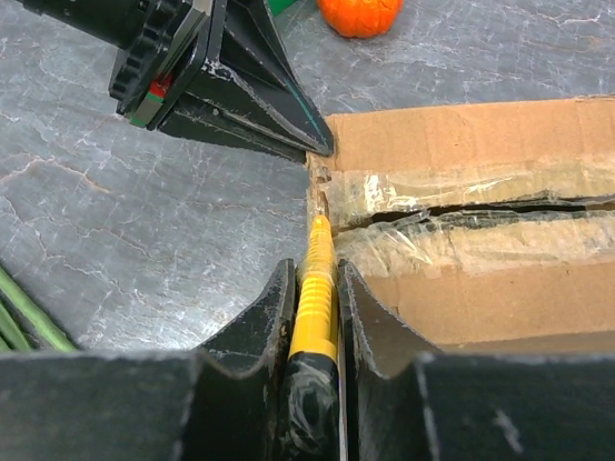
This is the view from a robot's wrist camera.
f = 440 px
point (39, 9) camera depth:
0.171 metres
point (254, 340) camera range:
0.085 metres
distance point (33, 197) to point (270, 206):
0.198 metres
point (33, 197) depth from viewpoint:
0.367 metres
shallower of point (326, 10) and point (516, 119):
Point (516, 119)
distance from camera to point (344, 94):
0.391 metres
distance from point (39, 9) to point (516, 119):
0.220 metres
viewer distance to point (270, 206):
0.355 metres
